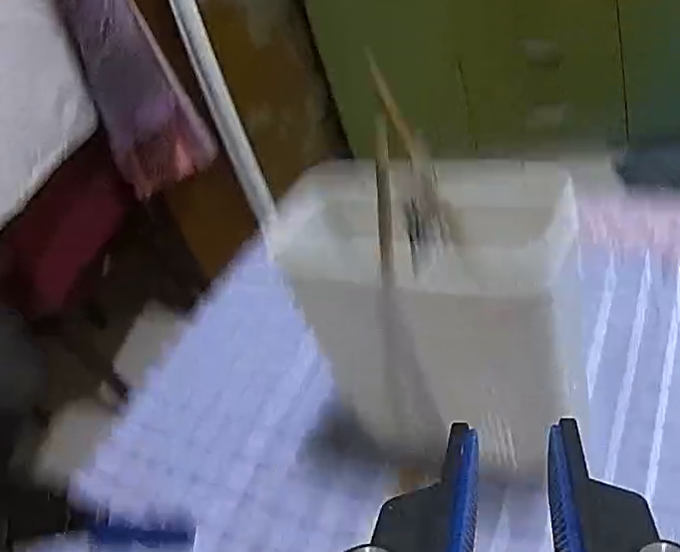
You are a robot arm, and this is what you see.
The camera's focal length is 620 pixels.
From where the picture was taken, the holder seen at x=451, y=318 is about 0.8 feet away.
The distance between the camera and the surface at x=257, y=202 comes out to 4.7 feet.
The distance between the camera and the surface at x=267, y=69 comes out to 5.0 feet.
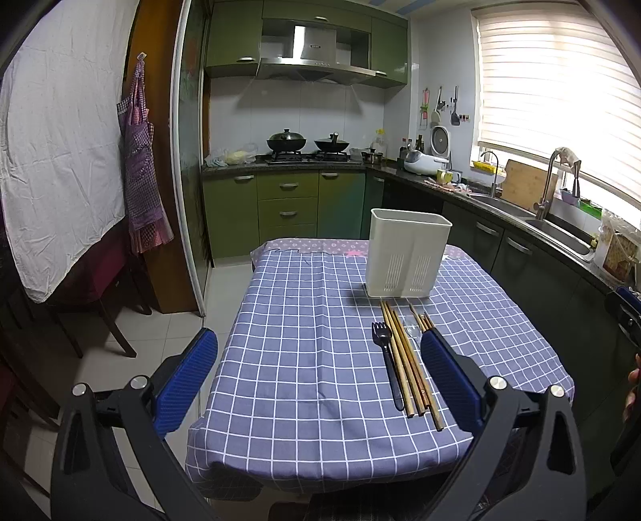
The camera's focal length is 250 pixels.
From where the picture was taken, the surface at x=264, y=132 is about 6.5 feet away.
The distance between the camera and the white slotted utensil holder seen at x=407, y=256 comes out to 1.4 feet.
The distance between the camera and the black plastic fork seen at x=387, y=367 comes out to 1.0 feet.
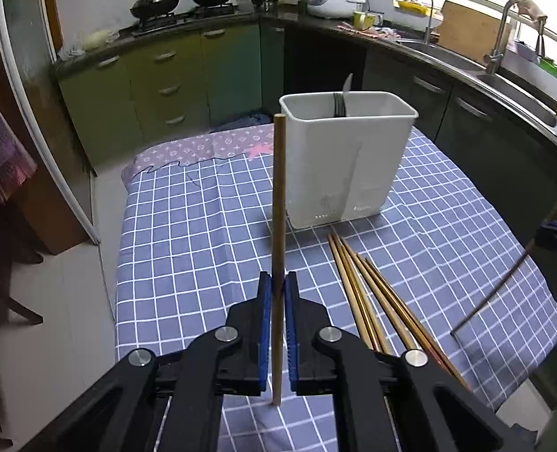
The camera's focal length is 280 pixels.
From where the picture was taken, the white caddy seen at x=346, y=162 is about 0.9 feet away.
The distance between the camera and the surface at x=216, y=202 comes out to 1.3 feet.
The distance between the camera and the surface at x=57, y=229 comes out to 3.5 feet.
